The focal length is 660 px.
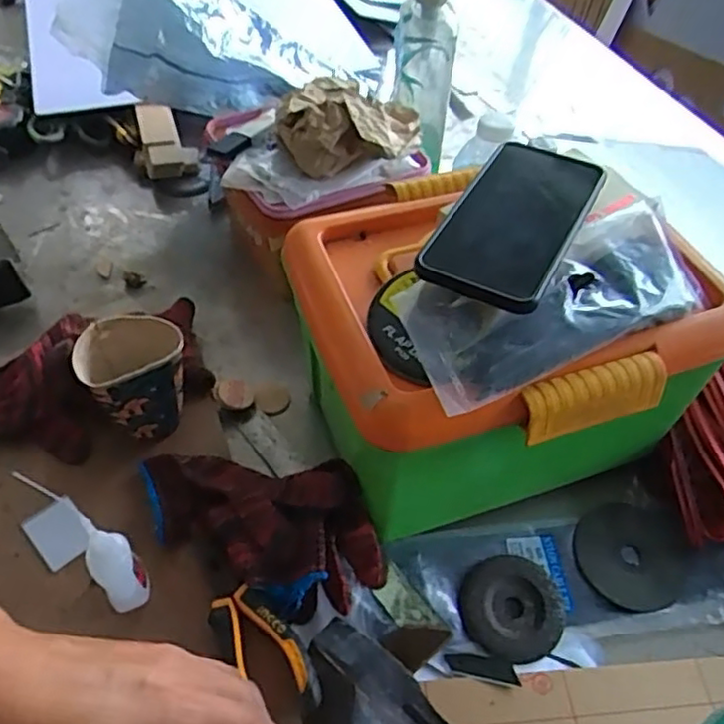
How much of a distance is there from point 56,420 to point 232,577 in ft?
0.686

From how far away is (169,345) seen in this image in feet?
1.750

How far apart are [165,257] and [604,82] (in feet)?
2.554

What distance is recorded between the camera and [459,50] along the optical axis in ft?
3.610

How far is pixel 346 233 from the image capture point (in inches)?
19.75

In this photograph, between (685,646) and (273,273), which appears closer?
(685,646)

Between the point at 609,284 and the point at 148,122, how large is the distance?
2.198 ft

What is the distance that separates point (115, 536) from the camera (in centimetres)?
45.1

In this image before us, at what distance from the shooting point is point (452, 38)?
2.267ft

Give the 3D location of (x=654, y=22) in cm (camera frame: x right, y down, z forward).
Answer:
(83.6, -97.0, 188.1)

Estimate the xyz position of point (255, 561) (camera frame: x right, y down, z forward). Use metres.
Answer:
(-0.077, 0.143, 0.474)

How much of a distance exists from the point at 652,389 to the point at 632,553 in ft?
0.573

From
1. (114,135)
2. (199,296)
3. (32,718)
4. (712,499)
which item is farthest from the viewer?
(114,135)

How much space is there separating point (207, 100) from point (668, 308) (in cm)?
60.0

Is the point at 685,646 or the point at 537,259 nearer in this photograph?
the point at 537,259

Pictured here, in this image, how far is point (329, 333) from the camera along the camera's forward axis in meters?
0.445

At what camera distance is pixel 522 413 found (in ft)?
1.344

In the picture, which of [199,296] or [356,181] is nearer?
[356,181]

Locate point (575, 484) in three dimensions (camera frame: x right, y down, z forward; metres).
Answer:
(0.185, 0.107, 0.572)

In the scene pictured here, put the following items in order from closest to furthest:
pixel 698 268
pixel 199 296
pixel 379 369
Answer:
1. pixel 379 369
2. pixel 698 268
3. pixel 199 296

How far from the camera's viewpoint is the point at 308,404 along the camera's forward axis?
0.620m

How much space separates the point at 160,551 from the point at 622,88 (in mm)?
966

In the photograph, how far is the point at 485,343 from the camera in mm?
403
